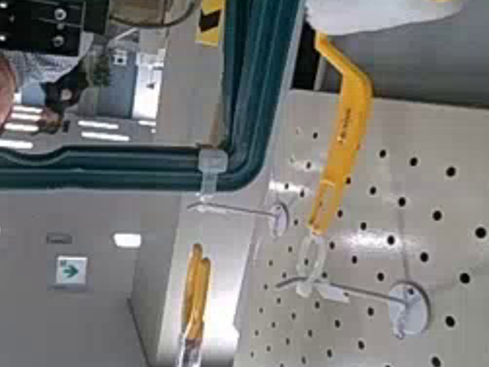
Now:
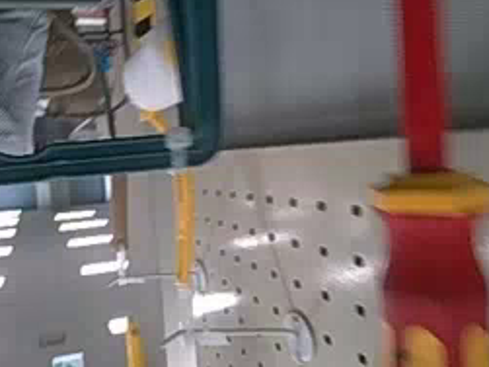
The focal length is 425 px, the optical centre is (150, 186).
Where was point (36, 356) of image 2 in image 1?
[42, 250]
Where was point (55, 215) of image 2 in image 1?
[79, 121]
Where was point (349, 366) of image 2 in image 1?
[473, 353]
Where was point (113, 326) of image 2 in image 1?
[121, 240]
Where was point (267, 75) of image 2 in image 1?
[442, 20]
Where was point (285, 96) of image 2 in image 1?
[461, 50]
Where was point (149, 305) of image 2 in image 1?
[161, 228]
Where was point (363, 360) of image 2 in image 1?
out of view
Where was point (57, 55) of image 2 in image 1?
out of view
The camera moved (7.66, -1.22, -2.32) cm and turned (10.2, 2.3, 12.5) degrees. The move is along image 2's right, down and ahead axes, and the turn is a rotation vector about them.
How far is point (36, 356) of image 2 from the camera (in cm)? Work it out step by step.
Same point in image 1: (42, 250)
Lens distortion: small
Without the rotation = (42, 250) rotated by (-10.2, -2.3, -12.5) degrees = (44, 357)
Shift in x = 44 - 36 = 8 px, too small to triangulate
Estimated depth ≈ 318.8 cm
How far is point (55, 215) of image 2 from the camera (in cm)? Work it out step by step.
Same point in image 1: (79, 121)
Lens distortion: small
Without the rotation = (79, 121) rotated by (-10.2, -2.3, -12.5) degrees = (58, 215)
Shift in x = 58 - 55 = 3 px, too small to triangulate
Estimated depth ≈ 382.6 cm
